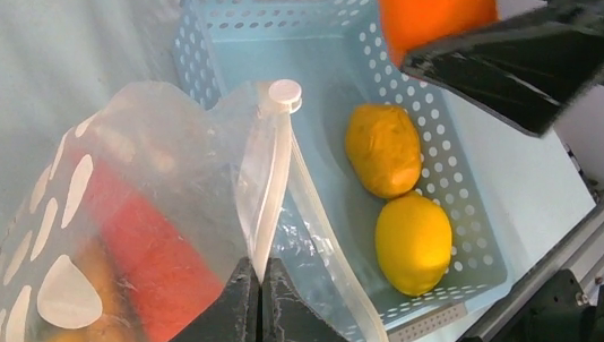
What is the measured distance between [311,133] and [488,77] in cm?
21.6

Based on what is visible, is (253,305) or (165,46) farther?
(165,46)

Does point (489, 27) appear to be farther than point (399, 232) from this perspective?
No

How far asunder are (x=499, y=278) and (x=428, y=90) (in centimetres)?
17.2

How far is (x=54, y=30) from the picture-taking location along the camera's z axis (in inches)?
14.35

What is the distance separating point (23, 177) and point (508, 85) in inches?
11.89

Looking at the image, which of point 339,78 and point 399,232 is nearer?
point 399,232

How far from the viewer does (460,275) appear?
1.430 ft

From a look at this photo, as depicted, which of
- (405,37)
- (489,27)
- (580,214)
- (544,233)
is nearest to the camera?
(489,27)

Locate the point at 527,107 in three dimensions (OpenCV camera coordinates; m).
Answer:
(0.112, -0.031, 0.253)

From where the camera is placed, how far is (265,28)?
0.45 meters

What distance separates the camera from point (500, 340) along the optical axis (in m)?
0.48

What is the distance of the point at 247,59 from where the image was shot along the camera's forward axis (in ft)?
1.46

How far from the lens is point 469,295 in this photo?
38.7 cm

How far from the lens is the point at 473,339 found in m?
0.47

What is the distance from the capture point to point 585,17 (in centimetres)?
20.8

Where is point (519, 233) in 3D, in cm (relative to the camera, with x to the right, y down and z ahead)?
(24.3, 7.1, 55.8)

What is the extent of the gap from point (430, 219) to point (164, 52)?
0.858ft

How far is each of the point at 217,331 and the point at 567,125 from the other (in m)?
0.76

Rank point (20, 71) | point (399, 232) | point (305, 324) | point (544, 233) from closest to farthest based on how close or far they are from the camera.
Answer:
point (305, 324)
point (20, 71)
point (399, 232)
point (544, 233)

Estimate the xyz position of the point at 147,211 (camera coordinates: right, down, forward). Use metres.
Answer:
(-0.059, 0.015, 0.182)

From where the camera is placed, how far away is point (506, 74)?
247 mm

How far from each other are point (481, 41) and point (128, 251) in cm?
18.5
